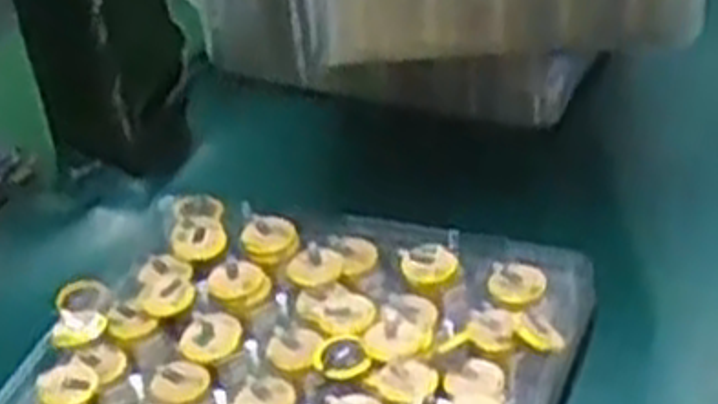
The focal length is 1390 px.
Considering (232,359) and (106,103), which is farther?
(106,103)

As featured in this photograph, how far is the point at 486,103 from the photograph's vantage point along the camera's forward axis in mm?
619

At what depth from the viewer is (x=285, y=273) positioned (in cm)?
49.8

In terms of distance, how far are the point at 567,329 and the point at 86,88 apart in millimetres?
222

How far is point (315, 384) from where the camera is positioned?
45.2 cm

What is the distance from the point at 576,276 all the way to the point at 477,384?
73 millimetres

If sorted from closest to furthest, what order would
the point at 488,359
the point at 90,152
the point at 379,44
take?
the point at 488,359 → the point at 379,44 → the point at 90,152

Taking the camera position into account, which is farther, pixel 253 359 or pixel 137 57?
pixel 137 57

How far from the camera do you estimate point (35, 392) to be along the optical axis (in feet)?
1.503

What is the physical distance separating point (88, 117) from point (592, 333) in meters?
0.228

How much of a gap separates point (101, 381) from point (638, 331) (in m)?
0.190

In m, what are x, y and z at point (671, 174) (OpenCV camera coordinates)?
(0.136, -0.012, 0.602)

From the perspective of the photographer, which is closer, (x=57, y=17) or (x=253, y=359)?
(x=253, y=359)

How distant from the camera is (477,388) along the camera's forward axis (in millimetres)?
438

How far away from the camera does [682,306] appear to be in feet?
1.691

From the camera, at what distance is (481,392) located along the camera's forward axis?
1.431 feet

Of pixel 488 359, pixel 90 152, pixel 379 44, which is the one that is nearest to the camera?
pixel 488 359

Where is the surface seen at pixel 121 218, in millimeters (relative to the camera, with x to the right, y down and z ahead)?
(-97, 7, 572)

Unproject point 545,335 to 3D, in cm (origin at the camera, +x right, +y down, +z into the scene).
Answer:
(6.2, 4.4, 46.1)

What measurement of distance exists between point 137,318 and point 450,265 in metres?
0.111

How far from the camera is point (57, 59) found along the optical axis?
1.851 ft

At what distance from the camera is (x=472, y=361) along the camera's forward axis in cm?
45.0
